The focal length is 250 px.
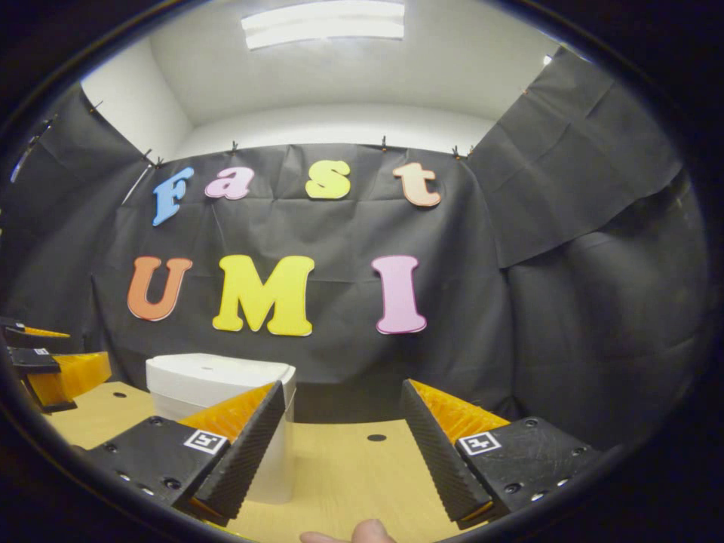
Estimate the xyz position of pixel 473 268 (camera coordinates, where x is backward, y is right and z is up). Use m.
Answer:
(-0.790, 0.399, 0.013)

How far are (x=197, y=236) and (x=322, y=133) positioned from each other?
1440 mm

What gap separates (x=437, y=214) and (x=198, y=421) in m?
0.938

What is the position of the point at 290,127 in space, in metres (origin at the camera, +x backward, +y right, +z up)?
(-1.650, -0.587, 1.412)

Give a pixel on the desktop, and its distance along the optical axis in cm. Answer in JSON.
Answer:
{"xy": [377, 437], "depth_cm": 51.6}

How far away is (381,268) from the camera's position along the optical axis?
31.27 inches

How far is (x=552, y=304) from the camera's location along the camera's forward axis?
53.3cm

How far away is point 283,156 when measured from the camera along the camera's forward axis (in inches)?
38.56

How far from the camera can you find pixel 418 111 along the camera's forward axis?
1.875 m

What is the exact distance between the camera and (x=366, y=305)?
745 millimetres

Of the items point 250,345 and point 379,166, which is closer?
point 250,345

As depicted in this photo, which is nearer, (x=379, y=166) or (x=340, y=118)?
(x=379, y=166)

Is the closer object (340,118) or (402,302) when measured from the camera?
(402,302)

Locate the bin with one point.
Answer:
(209, 381)

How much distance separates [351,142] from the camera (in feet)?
3.535

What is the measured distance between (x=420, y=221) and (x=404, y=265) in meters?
0.218

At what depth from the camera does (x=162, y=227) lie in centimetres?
75.7

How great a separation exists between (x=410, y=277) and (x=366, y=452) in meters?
0.611

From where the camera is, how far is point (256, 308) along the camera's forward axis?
0.709 m
